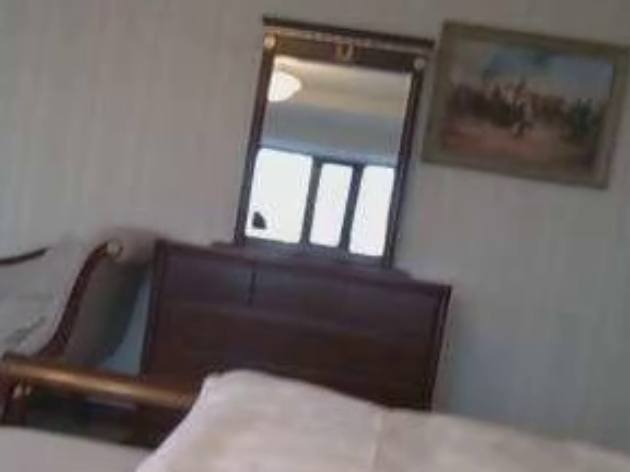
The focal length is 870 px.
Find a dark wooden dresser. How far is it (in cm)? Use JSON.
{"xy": [348, 328], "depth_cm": 335.1}
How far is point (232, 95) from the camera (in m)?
3.792
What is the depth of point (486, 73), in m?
3.702
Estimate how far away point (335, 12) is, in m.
3.737
